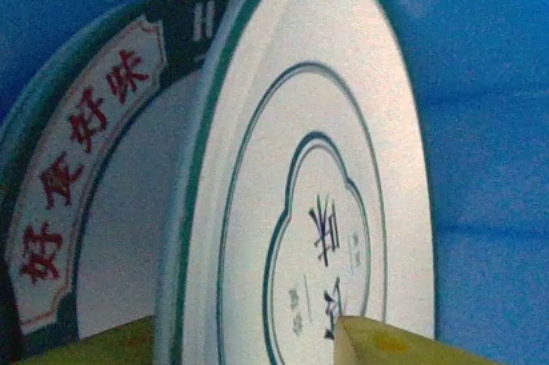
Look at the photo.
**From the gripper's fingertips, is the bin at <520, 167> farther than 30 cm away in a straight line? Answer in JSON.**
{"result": false}

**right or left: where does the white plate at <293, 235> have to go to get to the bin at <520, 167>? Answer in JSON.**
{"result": "right"}

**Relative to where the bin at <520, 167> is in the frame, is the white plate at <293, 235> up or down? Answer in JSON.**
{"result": "down"}

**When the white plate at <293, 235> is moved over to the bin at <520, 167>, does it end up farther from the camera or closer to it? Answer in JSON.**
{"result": "farther"}

